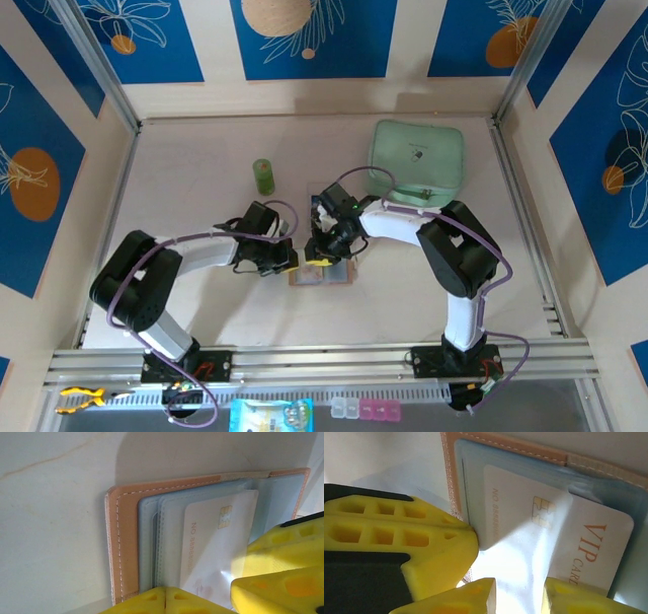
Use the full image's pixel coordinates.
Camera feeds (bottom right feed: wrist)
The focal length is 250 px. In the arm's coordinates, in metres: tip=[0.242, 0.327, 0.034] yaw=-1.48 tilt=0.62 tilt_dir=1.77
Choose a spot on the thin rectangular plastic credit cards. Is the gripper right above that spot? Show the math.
Thin rectangular plastic credit cards: pixel (553, 533)
Spot straight below the gripper: (536, 569)
Gap right in the image ≈ 0.006 m
Gap up in the image ≈ 0.022 m
Image right, in the arm's axes = (cos(yaw), sin(yaw)) = (cos(-1.48), sin(-1.48)) = (0.091, -0.996)
Image up, in the arm's axes = (-sin(yaw), cos(yaw)) = (0.996, 0.091)
Move = gap right · image right + gap up · image up = 0.006 · (0.091, -0.996) + 0.022 · (0.996, 0.091) = (0.022, -0.004) m
New position = tip + move = (0.242, 0.327) + (0.022, -0.004) = (0.264, 0.323) m
Length of the move = √(0.022² + (-0.004)²) = 0.022 m
Lined up (within 0.02 m)? 0.022 ≥ 0.02, so no
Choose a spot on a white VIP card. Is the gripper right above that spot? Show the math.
White VIP card: pixel (594, 540)
Spot straight below the gripper: (536, 569)
Gap right in the image ≈ 0.020 m
Gap up in the image ≈ 0.026 m
Image right, in the arm's axes = (cos(yaw), sin(yaw)) = (cos(-1.48), sin(-1.48)) = (0.091, -0.996)
Image up, in the arm's axes = (-sin(yaw), cos(yaw)) = (0.996, 0.091)
Move = gap right · image right + gap up · image up = 0.020 · (0.091, -0.996) + 0.026 · (0.996, 0.091) = (0.028, -0.018) m
New position = tip + move = (0.242, 0.327) + (0.028, -0.018) = (0.270, 0.309) m
Length of the move = √(0.028² + (-0.018)²) = 0.033 m
Lined up (within 0.02 m)? 0.033 ≥ 0.02, so no
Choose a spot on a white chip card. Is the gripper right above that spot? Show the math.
White chip card: pixel (516, 517)
Spot straight below the gripper: (536, 569)
Gap right in the image ≈ -0.011 m
Gap up in the image ≈ 0.022 m
Image right, in the arm's axes = (cos(yaw), sin(yaw)) = (cos(-1.48), sin(-1.48)) = (0.091, -0.996)
Image up, in the arm's axes = (-sin(yaw), cos(yaw)) = (0.996, 0.091)
Move = gap right · image right + gap up · image up = -0.011 · (0.091, -0.996) + 0.022 · (0.996, 0.091) = (0.021, 0.013) m
New position = tip + move = (0.242, 0.327) + (0.021, 0.013) = (0.263, 0.340) m
Length of the move = √(0.021² + 0.013²) = 0.025 m
Lined up (within 0.02 m)? 0.025 ≥ 0.02, so no
